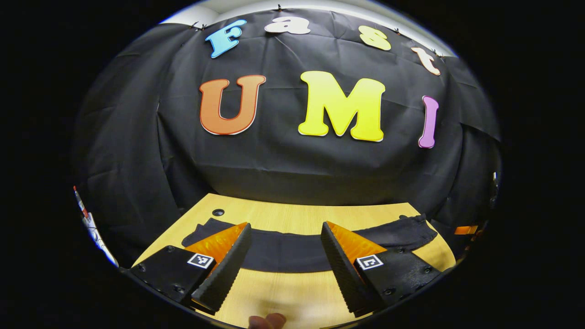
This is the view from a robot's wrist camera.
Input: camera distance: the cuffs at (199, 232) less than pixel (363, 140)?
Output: Yes
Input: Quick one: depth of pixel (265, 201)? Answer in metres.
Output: Around 0.671m
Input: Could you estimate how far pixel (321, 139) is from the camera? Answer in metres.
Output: Around 0.527m
